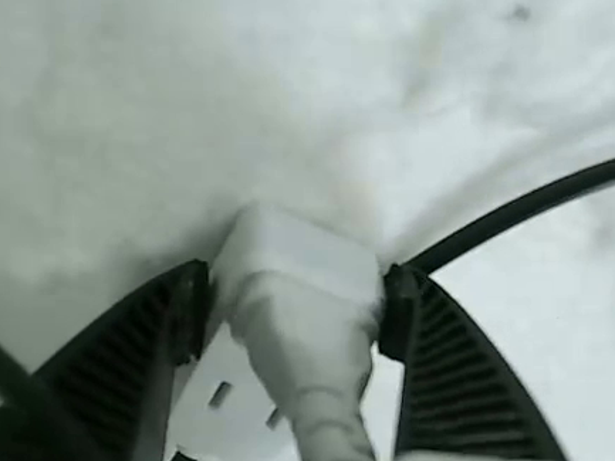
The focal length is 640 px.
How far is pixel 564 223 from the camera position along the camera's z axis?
0.498 ft

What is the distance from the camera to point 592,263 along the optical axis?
0.158 metres

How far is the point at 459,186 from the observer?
150 mm

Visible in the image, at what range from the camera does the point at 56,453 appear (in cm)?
8.0

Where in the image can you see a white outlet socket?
(218, 410)

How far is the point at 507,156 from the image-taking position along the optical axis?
0.148 metres

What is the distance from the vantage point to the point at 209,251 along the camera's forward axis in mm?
153

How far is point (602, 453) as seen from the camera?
193 mm

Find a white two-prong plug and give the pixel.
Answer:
[296,311]

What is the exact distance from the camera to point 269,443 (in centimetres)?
15.1
